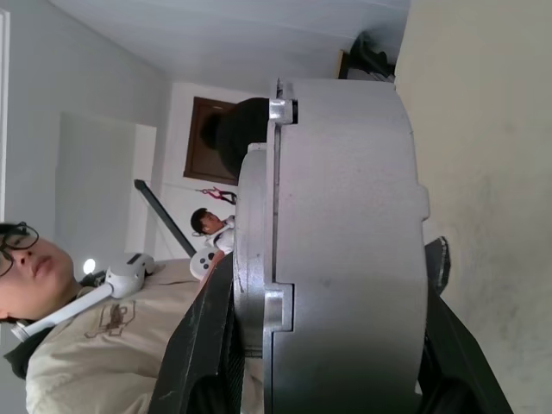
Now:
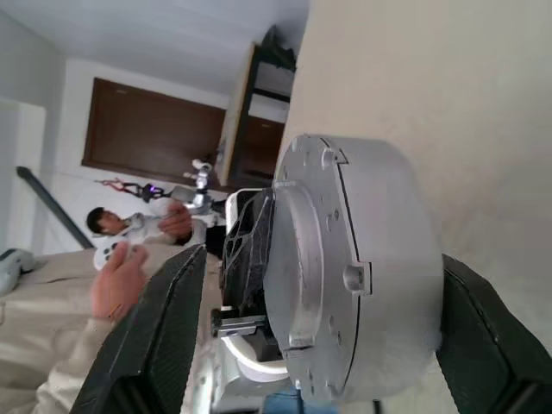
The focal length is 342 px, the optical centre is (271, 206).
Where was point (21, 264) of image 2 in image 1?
[146, 267]
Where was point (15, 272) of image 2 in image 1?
[142, 274]
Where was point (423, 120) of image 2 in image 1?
out of view
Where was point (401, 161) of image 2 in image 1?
moved
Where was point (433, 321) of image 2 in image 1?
on the gripper
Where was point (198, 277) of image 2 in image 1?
on the gripper
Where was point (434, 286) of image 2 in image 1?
on the gripper
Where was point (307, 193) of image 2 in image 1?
moved
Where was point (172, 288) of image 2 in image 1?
on the gripper
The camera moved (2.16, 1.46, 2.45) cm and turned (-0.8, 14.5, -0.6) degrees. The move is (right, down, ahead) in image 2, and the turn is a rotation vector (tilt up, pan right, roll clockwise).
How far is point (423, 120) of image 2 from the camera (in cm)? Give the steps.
Match in image 1: out of view, so can't triangulate
Estimated depth: about 24.5 cm
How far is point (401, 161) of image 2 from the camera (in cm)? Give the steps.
Match in image 1: it moved, so can't triangulate
Estimated depth: about 9.2 cm
